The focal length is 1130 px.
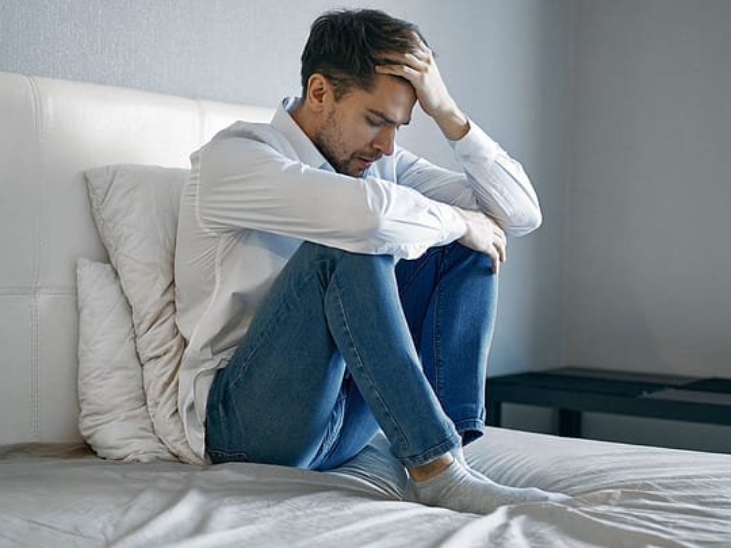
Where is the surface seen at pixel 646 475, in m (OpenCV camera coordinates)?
(0.43, 0.31, 1.74)

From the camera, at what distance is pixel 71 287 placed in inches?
74.8

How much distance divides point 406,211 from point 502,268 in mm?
1789

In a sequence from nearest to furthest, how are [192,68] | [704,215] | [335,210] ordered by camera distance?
[335,210], [192,68], [704,215]

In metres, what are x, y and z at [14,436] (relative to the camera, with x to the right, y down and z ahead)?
(-0.56, 0.26, 1.81)

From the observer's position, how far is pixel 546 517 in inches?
57.7

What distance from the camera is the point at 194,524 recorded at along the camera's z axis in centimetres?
137

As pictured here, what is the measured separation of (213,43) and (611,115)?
1671mm

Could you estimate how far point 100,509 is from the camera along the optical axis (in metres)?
1.41

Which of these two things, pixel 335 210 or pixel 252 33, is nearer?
pixel 335 210

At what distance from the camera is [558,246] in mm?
3723

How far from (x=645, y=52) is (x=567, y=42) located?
0.87 ft

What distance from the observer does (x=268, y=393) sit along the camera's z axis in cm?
166

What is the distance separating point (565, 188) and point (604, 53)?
0.46 metres

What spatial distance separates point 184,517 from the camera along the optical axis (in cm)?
140

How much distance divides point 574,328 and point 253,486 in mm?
2371

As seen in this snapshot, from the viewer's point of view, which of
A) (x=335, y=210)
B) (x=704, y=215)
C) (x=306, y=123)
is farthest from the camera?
(x=704, y=215)

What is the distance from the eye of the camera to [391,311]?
1.55 meters

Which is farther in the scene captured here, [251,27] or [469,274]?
[251,27]

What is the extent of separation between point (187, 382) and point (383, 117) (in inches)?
21.1

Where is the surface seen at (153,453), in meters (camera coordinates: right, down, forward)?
(-0.34, 0.29, 1.80)

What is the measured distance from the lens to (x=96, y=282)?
1.90 meters

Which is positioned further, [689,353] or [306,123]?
[689,353]
